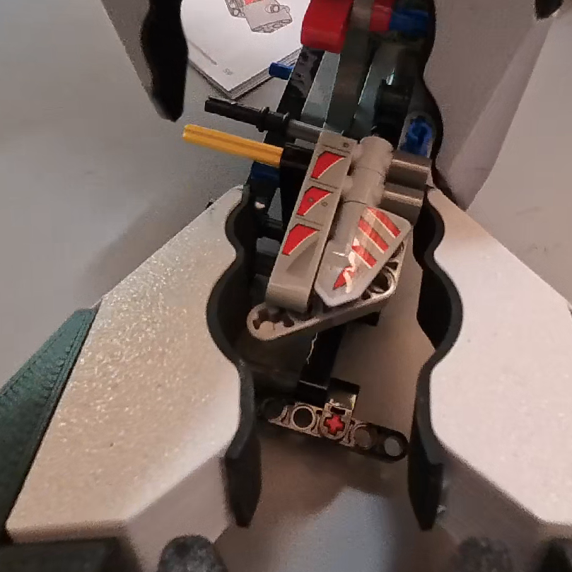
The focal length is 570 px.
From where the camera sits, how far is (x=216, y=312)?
0.315 ft

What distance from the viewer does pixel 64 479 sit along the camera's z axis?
7.2 centimetres

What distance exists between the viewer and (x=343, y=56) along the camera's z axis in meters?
0.13

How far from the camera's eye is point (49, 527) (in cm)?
6.7

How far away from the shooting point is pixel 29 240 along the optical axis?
0.617 ft

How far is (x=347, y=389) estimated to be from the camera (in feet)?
0.50
